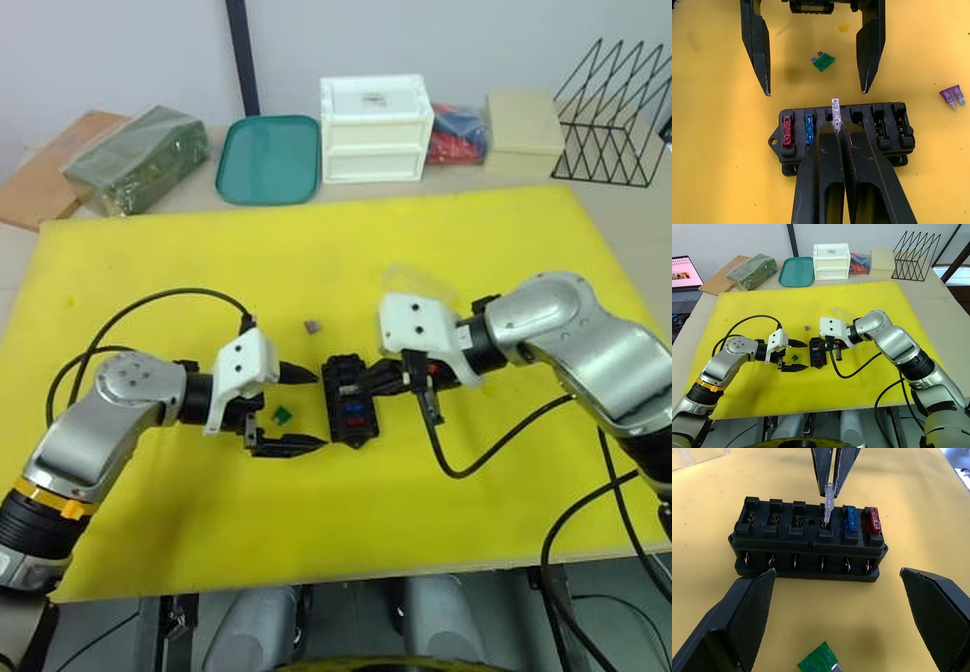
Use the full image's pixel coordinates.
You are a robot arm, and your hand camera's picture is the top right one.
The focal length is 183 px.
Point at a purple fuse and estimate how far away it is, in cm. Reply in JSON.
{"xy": [952, 96], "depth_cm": 16.3}
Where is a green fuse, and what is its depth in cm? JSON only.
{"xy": [823, 61], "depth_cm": 17.5}
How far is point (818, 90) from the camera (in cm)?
16.5
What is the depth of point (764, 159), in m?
0.140
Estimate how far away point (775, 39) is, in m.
0.185
